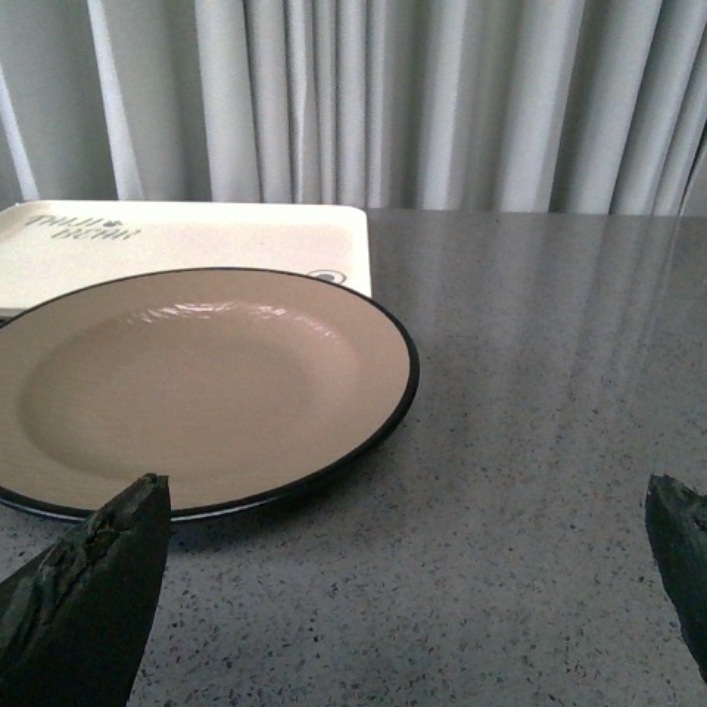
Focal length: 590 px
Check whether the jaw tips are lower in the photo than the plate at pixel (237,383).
Yes.
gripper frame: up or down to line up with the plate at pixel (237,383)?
Down.
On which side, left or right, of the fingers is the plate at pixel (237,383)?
Left.
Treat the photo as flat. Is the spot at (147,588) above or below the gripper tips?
Below.
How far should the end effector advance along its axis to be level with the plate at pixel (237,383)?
About 0.207 metres.
